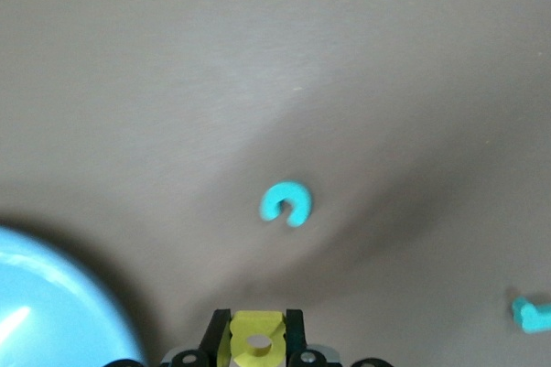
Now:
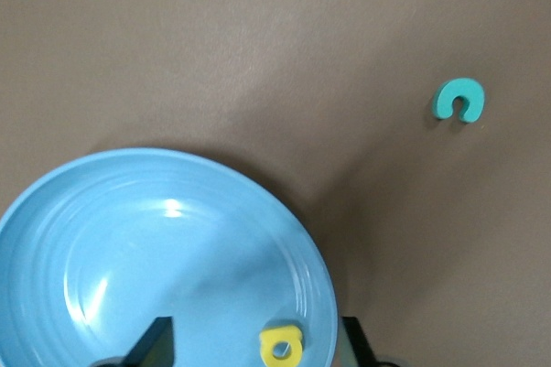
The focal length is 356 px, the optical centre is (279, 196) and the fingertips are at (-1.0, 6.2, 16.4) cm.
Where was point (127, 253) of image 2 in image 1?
out of view
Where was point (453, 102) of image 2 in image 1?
[279, 204]
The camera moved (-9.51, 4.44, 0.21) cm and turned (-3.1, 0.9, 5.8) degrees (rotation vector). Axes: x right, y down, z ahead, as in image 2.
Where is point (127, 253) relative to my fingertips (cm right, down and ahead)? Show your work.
In image 1: out of view, so can't triangulate
Depth ≈ 20.9 cm
Right of the camera = (x - centre x) × depth / focal length = (127 - 279) × 20.9 / 356 = -8.9 cm
Down from the camera = (y - centre y) × depth / focal length = (253 - 196) × 20.9 / 356 = 3.3 cm
From the fingertips = (right, down, depth) - fingertips = (-8.9, 3.3, 20.9) - (-1.0, 6.2, 16.4) = (-7.9, -2.9, 4.5) cm
Between the fingers? no
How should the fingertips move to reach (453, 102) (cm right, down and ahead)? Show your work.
In image 1: (279, 204)
Lens distortion: small
Without the rotation = (279, 204) rotated by (3.1, -0.9, -5.8) degrees = (273, 185)
Shift in x = 273 - 453 = -180 px
Pixels from centre = 273 - 279 = -6 px
Depth = (focal length × move right - pixels from centre × move ahead) / shift = (356 × (-9.51) - (-6) × 0.21) / (-180) = (-3385.56 - (-1.26)) / (-180) = -3384.3 / (-180) = 18.8 cm
Right of the camera = (x - centre x) × depth / focal length = (453 - 279) × 18.8 / 356 = 9.2 cm
Down from the camera = (y - centre y) × depth / focal length = (102 - 196) × 18.8 / 356 = -5.0 cm
From the fingertips = (right, down, depth) - fingertips = (9.2, -5.0, 18.8) - (-1.0, 6.2, 16.4) = (10.2, -11.2, 2.4) cm
Between the fingers? no
